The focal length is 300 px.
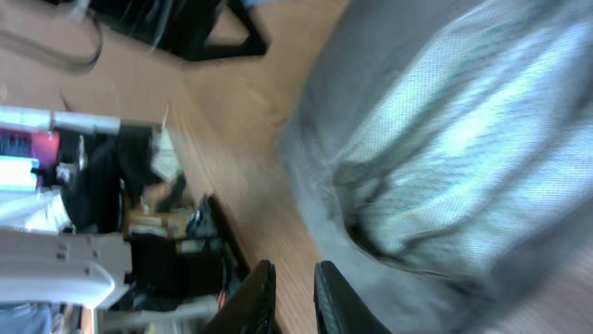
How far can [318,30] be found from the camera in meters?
0.383

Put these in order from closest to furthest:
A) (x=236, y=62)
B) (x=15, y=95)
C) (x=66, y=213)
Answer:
(x=236, y=62)
(x=15, y=95)
(x=66, y=213)

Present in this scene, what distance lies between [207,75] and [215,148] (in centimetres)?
18.3

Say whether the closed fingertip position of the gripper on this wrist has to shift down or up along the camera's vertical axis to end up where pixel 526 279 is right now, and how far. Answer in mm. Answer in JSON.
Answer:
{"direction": "down", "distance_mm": 39}

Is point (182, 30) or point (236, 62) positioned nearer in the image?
point (182, 30)

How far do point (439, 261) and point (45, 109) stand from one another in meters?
0.874

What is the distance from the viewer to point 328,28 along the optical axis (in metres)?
0.369

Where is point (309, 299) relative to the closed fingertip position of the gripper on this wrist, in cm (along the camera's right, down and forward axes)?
(1.8, 11.4, 24.0)

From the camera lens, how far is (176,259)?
38.9 centimetres

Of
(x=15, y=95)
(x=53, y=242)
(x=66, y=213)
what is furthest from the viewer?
(x=66, y=213)

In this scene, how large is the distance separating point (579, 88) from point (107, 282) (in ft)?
1.392

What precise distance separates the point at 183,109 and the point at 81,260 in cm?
48.7

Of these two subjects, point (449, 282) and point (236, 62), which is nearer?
point (449, 282)

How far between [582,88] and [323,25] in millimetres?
274

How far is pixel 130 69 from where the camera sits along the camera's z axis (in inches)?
29.23

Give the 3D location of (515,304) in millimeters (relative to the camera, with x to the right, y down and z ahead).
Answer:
(146, 91, 196)

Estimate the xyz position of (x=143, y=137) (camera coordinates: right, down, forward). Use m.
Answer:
(-1.061, -0.196, 2.109)

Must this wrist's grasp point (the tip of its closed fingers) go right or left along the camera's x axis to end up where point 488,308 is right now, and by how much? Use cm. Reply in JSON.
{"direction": "right", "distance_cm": 13.3}

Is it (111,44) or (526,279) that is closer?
(526,279)

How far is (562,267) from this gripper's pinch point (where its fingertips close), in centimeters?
18.7

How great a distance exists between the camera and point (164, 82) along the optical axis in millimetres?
798

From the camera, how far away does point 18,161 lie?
6.666 ft

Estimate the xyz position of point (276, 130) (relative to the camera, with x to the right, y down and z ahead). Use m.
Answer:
(-0.024, -0.050, 0.423)

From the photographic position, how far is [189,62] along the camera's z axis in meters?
0.178

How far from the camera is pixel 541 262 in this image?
0.188m

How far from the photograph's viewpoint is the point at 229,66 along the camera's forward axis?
0.568m

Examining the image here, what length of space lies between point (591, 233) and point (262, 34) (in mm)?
244
